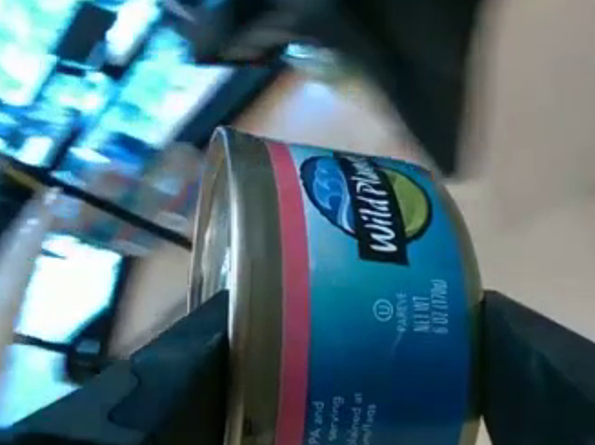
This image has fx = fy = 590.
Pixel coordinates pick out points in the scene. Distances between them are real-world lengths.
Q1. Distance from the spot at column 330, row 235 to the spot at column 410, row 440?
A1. 34 mm

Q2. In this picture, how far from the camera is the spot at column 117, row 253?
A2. 630 mm

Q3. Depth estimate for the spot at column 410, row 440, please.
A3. 91 mm

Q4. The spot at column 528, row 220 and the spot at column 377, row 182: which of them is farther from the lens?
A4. The spot at column 528, row 220

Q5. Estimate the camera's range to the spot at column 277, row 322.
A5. 85 mm

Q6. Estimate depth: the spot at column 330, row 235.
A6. 93 mm

